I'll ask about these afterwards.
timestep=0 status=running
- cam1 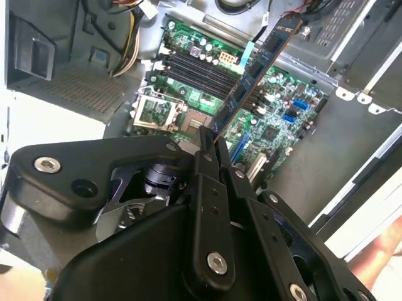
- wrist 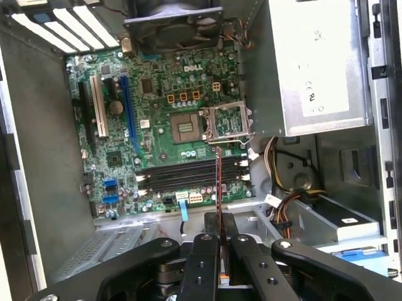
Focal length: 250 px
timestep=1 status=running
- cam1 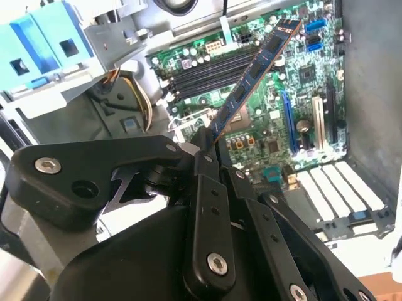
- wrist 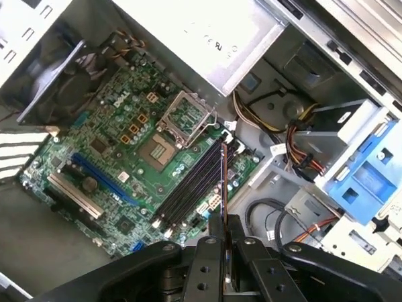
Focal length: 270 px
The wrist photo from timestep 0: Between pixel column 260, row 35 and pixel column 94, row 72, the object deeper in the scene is pixel column 94, row 72.
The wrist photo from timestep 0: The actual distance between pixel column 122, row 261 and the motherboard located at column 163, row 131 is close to 28.1 cm.
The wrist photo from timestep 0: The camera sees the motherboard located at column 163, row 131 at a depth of 36.5 cm.
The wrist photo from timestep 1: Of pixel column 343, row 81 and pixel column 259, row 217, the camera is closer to pixel column 343, row 81.
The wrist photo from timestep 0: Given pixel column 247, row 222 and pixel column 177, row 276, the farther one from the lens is pixel column 247, row 222.
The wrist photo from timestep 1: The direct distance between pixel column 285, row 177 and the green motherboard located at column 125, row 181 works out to 21.6 cm.
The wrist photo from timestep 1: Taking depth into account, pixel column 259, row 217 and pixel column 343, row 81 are 22.9 cm apart.
